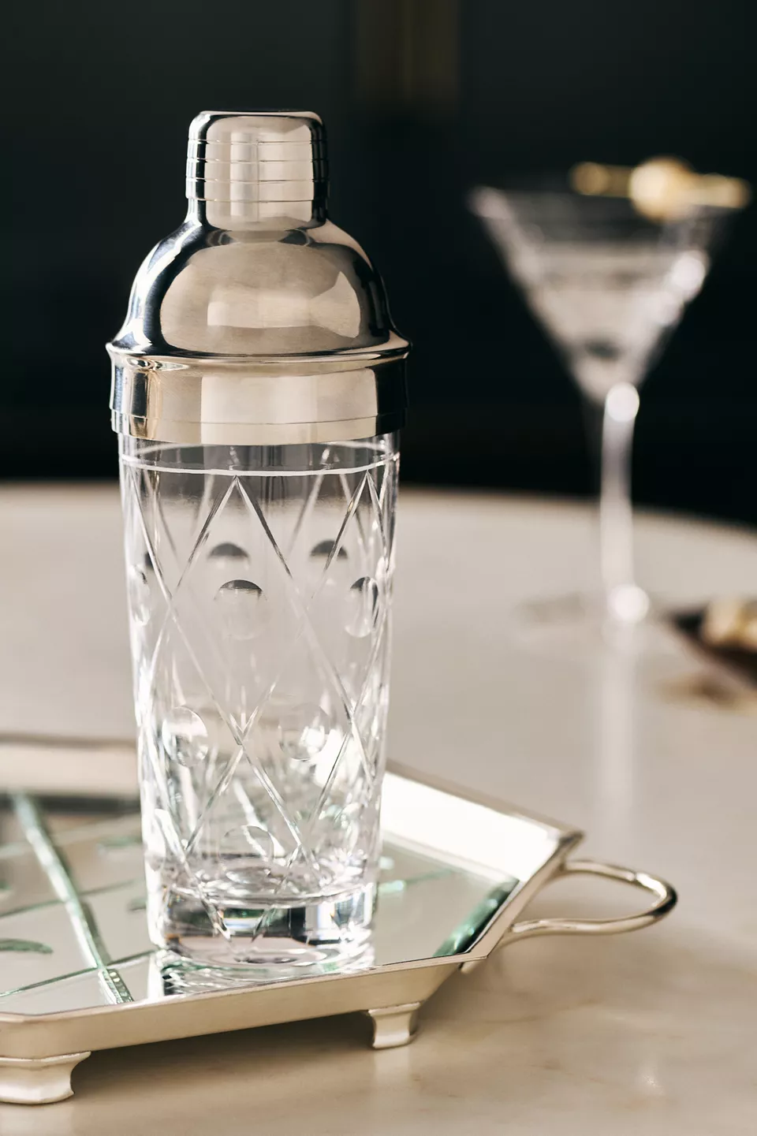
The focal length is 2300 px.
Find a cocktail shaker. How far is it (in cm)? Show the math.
Location: (258, 554)
Opposite edges: (258, 118), (265, 970)
Apparent size = sqrt((265 - 258)^2 + (970 - 118)^2) = 852 px
True size ≈ 22.9 cm
Depth = focal length * true size / apparent size = 2300 * 22.9 / 852 = 61.8 cm
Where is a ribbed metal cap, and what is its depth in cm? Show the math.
Location: (258, 304)
Opposite edges: (256, 443), (260, 113)
Apparent size = sqrt((260 - 256)^2 + (443 - 113)^2) = 330 px
True size ≈ 8.6 cm
Depth = focal length * true size / apparent size = 2300 * 8.6 / 330 = 59.9 cm
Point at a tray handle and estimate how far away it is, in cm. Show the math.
Location: (599, 924)
Opposite edges: (499, 942), (669, 888)
Apparent size = sqrt((669 - 499)^2 + (942 - 888)^2) = 178 px
True size ≈ 5.0 cm
Depth = focal length * true size / apparent size = 2300 * 5.0 / 178 = 64.6 cm
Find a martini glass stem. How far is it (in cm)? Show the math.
Location: (617, 508)
Opposite edges: (617, 383), (620, 623)
Apparent size = sqrt((620 - 617)^2 + (623 - 383)^2) = 240 px
True size ≈ 11.4 cm
Depth = focal length * true size / apparent size = 2300 * 11.4 / 240 = 109.2 cm
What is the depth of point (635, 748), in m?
0.82
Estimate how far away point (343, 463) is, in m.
0.63
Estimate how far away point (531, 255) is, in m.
1.12
